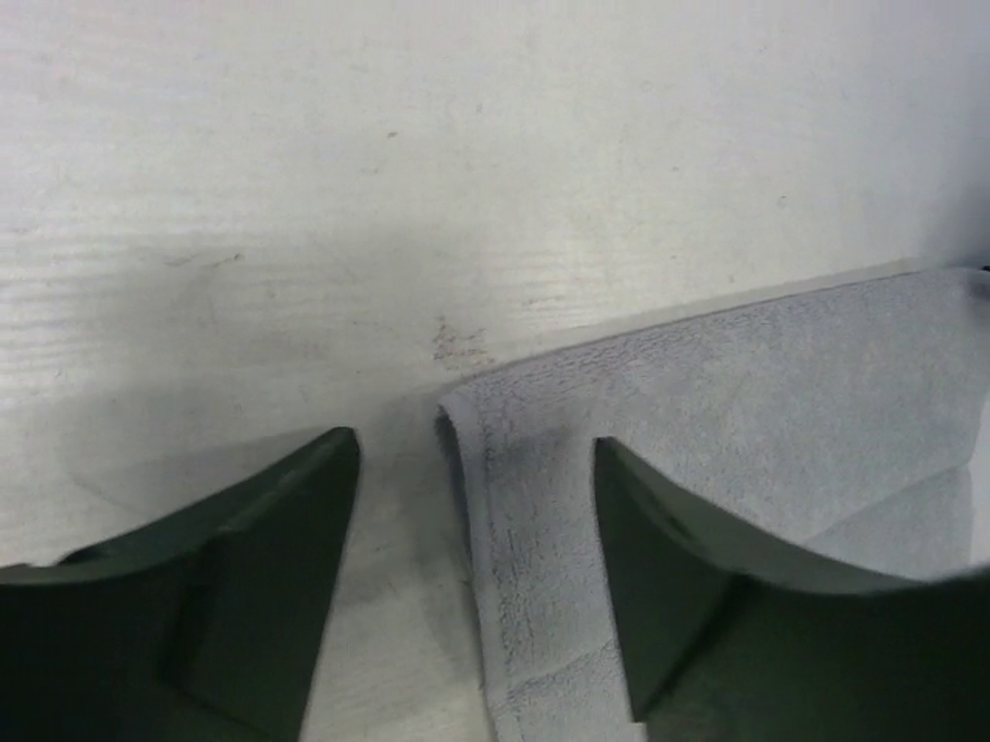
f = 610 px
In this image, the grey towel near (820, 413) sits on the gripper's right.
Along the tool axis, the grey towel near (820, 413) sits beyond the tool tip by 63 millimetres.
